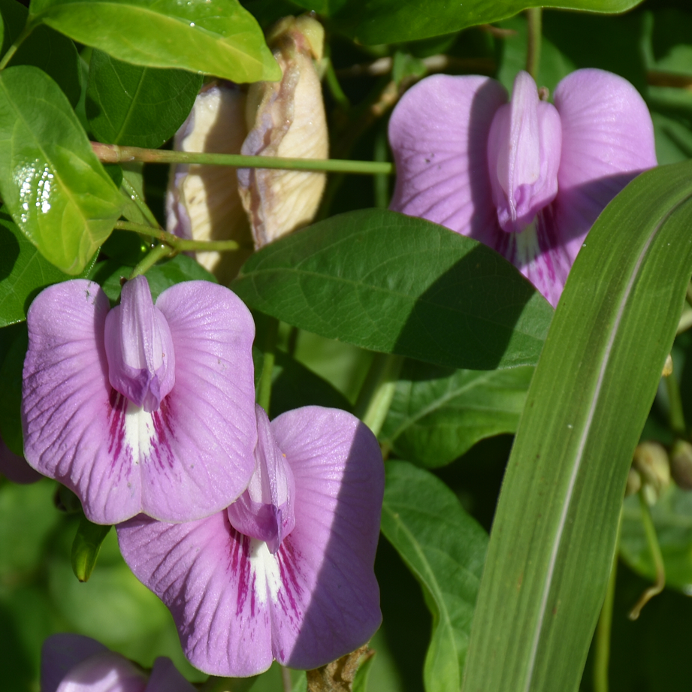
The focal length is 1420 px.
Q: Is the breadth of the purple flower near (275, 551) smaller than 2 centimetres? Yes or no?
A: No.
